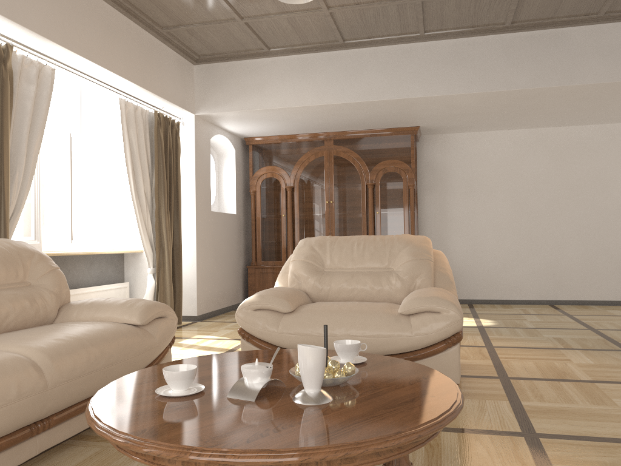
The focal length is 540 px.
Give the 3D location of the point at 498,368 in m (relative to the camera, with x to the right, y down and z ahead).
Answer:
(1.25, 0.90, 3.57)

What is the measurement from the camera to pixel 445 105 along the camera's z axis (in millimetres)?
5791

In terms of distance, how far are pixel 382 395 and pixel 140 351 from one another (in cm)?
144

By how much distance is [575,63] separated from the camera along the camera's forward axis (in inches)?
200

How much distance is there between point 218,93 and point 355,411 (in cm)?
505

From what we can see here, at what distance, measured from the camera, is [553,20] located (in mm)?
5018

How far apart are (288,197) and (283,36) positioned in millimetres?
2371

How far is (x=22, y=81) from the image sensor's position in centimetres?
378

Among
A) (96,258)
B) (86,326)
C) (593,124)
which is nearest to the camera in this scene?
(86,326)

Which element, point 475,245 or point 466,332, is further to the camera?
point 475,245

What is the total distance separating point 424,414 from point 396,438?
17cm

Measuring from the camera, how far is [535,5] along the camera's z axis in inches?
186

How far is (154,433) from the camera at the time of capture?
131 centimetres

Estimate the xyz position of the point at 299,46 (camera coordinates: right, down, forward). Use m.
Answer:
(-0.12, -1.94, 5.59)

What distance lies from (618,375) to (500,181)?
415 centimetres

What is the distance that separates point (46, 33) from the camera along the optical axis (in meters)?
3.75

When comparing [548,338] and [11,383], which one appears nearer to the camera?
[11,383]

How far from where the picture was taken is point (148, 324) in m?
2.79

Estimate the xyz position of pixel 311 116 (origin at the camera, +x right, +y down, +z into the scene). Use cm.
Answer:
(1, -134, 616)

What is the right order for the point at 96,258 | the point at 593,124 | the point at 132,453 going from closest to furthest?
the point at 132,453, the point at 96,258, the point at 593,124

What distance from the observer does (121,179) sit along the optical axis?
6.20 metres

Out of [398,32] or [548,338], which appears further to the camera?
[398,32]

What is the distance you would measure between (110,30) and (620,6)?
443cm
